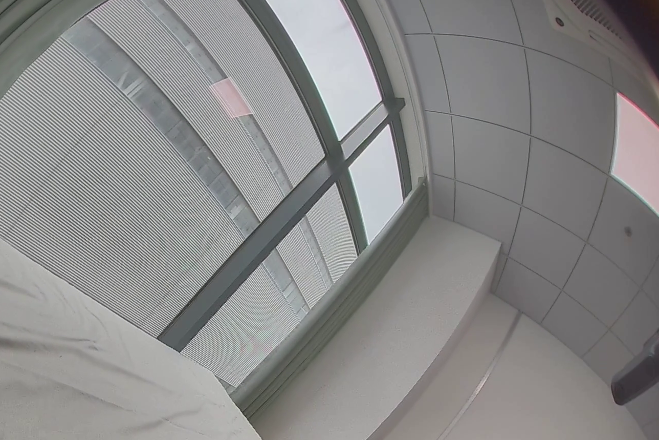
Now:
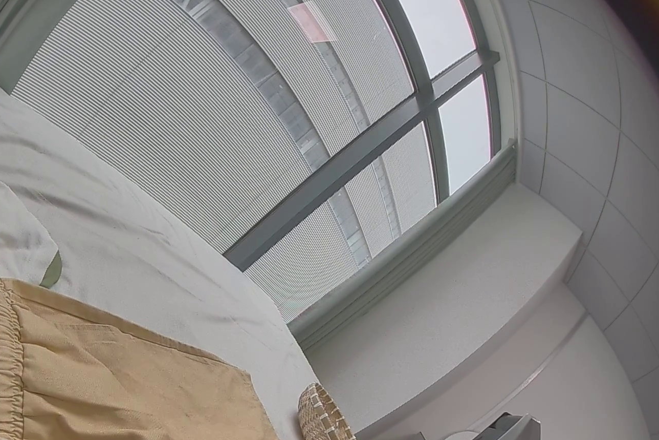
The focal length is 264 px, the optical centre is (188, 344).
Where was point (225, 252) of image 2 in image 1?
[165, 330]
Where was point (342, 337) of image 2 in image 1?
[287, 395]
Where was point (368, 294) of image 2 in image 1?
[305, 351]
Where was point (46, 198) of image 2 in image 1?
out of view
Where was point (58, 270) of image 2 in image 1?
out of view
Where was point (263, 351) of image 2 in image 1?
out of view
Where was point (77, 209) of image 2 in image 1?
out of view
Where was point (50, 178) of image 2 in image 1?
out of view
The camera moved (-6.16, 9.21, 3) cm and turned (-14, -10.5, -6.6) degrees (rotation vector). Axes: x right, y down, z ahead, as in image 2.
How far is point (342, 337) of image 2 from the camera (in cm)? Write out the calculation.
Same point in image 1: (287, 395)
Lens distortion: too large to triangulate
Depth by eye ≈ 190.5 cm
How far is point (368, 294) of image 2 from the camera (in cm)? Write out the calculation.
Same point in image 1: (305, 351)
Lens distortion: too large to triangulate
Depth by eye ≈ 170.0 cm
